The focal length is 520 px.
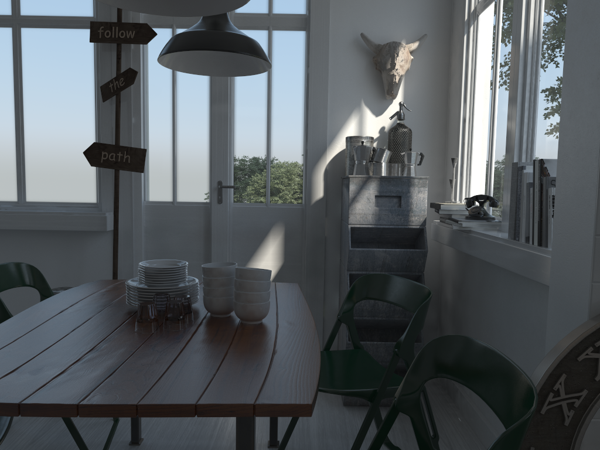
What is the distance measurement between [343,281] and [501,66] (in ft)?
5.46

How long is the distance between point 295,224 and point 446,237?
1212mm

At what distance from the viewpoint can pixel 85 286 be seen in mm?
2596

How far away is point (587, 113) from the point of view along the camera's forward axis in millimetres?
1671

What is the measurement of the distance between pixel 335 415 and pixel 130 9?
2549 mm

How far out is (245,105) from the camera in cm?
395

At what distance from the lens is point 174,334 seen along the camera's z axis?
181cm

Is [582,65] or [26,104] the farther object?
[26,104]

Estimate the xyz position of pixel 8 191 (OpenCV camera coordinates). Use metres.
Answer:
(-2.25, -0.33, 4.01)

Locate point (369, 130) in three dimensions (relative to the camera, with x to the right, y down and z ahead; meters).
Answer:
(0.52, -0.78, 3.91)

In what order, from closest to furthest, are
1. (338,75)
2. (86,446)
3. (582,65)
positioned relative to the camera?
(582,65) < (86,446) < (338,75)

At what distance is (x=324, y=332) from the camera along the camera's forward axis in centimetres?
405

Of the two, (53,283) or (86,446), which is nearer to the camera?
(86,446)

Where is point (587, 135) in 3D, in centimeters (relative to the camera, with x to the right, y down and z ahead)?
(93, -32, 167)

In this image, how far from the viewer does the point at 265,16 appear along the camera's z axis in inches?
153

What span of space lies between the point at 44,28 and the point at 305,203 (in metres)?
2.36

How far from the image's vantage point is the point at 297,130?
397 cm

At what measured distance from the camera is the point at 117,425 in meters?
3.10

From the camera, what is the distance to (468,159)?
11.6 ft

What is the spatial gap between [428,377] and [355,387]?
0.62 m

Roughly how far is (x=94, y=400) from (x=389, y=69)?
3144mm

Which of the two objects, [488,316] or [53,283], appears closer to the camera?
[488,316]

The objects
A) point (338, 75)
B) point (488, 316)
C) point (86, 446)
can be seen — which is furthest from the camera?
point (338, 75)
